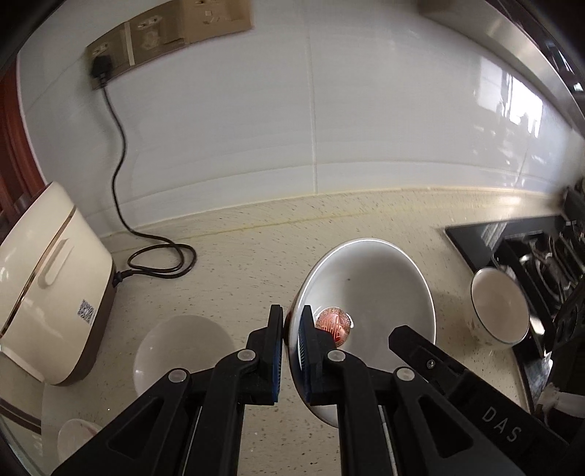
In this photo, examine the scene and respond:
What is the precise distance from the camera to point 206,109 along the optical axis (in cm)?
24.5

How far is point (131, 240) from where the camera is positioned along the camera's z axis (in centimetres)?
36.1

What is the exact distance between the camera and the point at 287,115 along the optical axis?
0.27 meters

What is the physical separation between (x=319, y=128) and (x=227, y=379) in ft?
1.03

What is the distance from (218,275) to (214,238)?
3.22 inches

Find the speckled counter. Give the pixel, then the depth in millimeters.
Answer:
[238,264], 322 millimeters

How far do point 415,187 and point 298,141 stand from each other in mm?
236

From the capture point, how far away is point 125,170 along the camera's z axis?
280mm

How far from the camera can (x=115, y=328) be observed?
0.25 meters

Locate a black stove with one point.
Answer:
(529, 249)

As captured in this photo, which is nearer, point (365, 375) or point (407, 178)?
point (365, 375)

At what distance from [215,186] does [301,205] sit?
14.0 centimetres

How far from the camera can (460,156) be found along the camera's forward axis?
31.6 cm

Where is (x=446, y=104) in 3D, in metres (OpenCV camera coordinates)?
(0.265, -0.248, 0.247)

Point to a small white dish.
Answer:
(78, 437)

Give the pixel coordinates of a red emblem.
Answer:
(334, 326)

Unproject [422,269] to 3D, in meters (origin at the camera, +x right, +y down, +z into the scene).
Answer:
(0.192, 0.026, 0.282)

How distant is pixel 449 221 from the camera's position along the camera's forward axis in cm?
35.1

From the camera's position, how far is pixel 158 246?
0.36m

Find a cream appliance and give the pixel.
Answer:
(48,286)

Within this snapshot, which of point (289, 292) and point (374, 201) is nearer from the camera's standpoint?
point (289, 292)

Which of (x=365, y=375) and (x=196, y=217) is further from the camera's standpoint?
(x=196, y=217)

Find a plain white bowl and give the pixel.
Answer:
(182, 351)
